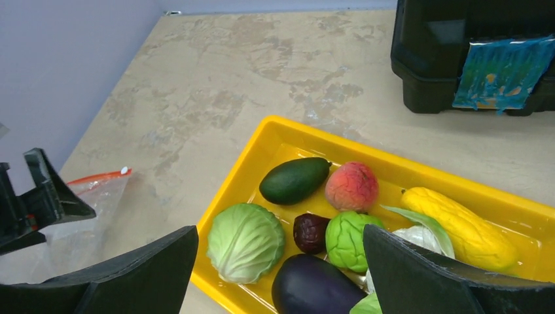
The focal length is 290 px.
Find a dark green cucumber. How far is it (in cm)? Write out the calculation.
Position in the image: (294, 180)
Opposite edges: (263, 196), (330, 162)
Size in the image = sqrt((330 - 263)^2 + (196 - 162)^2) = 75 px
Actual size: about 10.2 cm
Distance from the camera = focal length * actual size / size in the image = 290 * 10.2 / 75 = 39.4 cm
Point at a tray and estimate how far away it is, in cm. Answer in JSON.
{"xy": [284, 140], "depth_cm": 44.8}
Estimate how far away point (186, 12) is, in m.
0.744
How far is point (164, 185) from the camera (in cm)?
51.2
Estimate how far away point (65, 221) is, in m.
0.368
